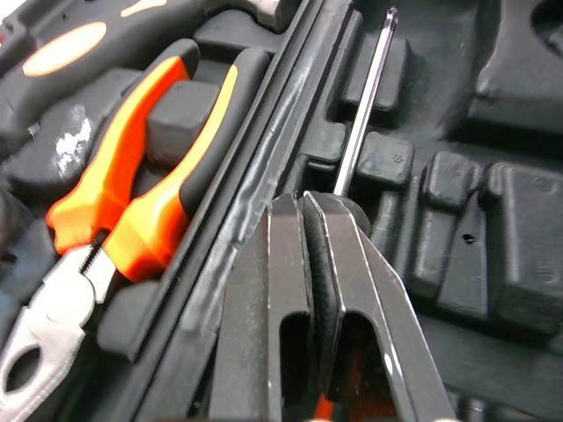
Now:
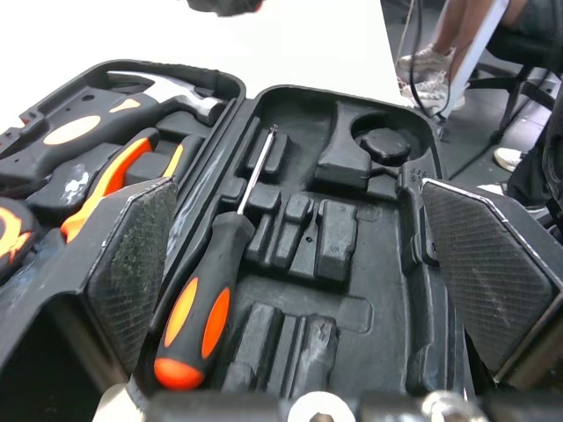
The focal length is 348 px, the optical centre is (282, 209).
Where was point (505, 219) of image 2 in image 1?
moved
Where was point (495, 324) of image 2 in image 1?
on the gripper
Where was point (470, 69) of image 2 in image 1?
out of view
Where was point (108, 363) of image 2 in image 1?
on the gripper
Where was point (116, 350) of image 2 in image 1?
on the gripper
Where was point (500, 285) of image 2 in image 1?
on the gripper
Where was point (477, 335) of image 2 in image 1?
on the gripper
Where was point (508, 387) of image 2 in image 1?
on the gripper
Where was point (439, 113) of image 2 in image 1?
out of view
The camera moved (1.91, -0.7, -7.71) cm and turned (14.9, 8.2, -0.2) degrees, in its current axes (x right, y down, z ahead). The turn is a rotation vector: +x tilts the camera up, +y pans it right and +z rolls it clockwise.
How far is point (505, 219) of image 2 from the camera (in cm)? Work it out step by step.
Match in image 1: it moved, so can't triangulate
Depth ≈ 6.6 cm
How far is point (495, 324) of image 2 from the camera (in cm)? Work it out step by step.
Match in image 1: it moves with the camera, so can't triangulate
Depth ≈ 6.7 cm
